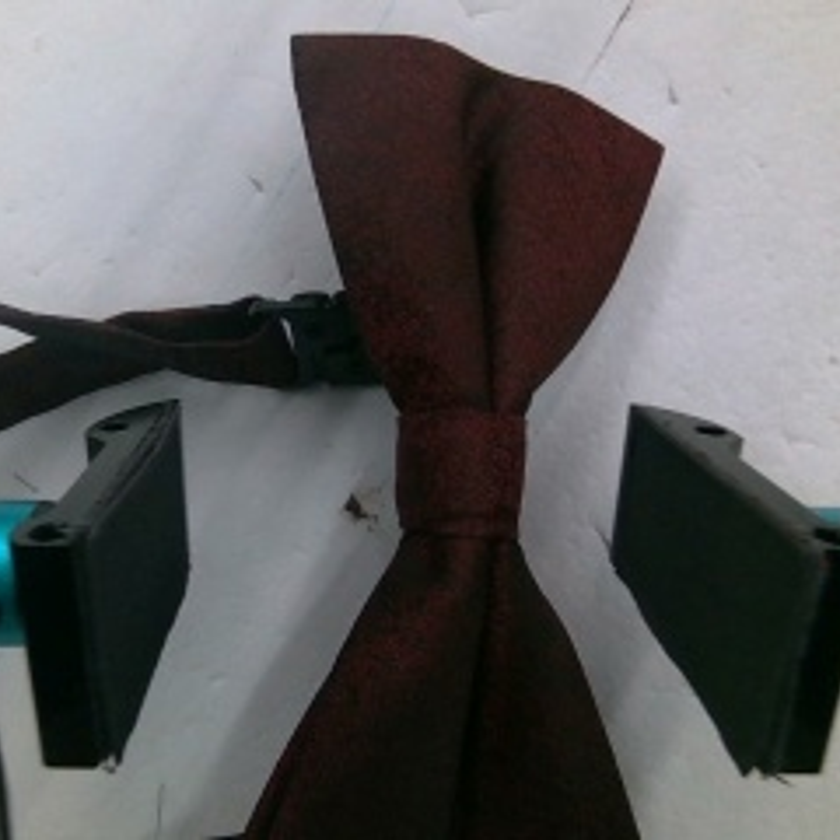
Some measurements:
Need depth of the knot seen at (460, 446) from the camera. ~8.2 cm
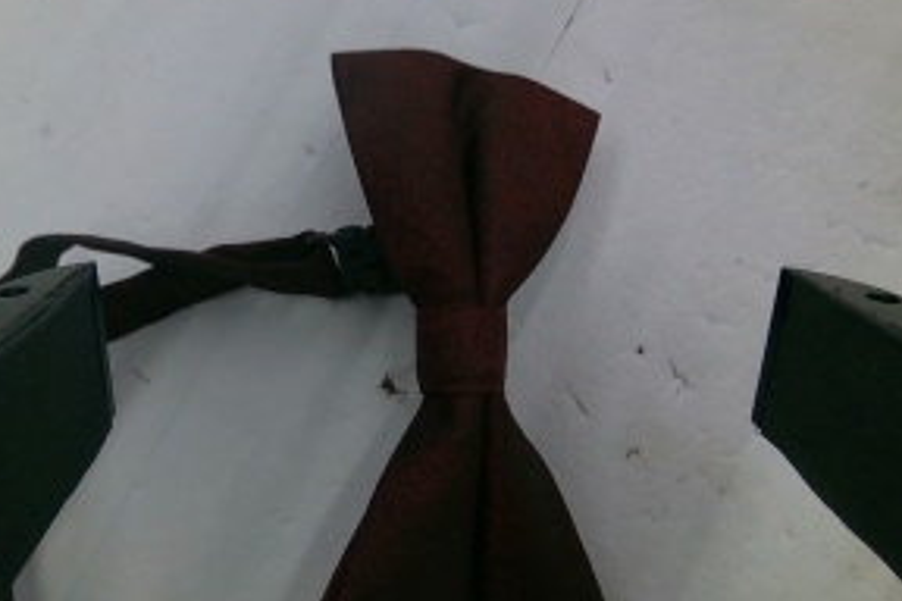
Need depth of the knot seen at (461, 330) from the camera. ~11.7 cm
